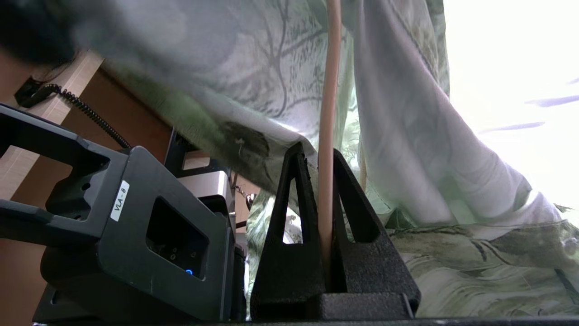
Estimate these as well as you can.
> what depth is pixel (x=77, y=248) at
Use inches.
Roughly 9.6 inches
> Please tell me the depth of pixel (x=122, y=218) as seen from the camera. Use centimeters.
Roughly 27.1 centimeters
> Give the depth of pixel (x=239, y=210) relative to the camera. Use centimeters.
Roughly 60.3 centimeters
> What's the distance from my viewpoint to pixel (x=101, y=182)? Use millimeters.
Roughly 264 millimeters
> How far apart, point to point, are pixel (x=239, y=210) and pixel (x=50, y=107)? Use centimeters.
Roughly 74.9 centimeters
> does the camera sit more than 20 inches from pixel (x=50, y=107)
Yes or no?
Yes
